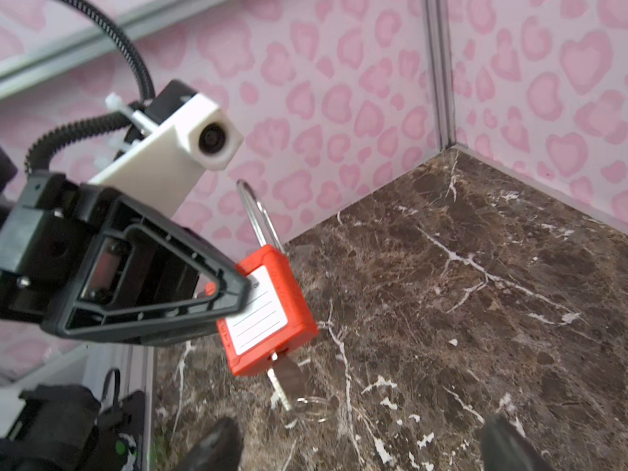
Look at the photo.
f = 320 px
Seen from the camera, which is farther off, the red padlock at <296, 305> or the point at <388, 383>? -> point at <388, 383>
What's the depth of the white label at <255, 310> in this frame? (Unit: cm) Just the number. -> 15.3
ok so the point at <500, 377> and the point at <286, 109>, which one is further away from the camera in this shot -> point at <286, 109>
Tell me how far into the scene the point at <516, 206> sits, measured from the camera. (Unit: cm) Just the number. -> 50.9
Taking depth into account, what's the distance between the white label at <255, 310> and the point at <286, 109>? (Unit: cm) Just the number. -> 54.5
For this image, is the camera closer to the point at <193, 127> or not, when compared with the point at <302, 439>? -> yes
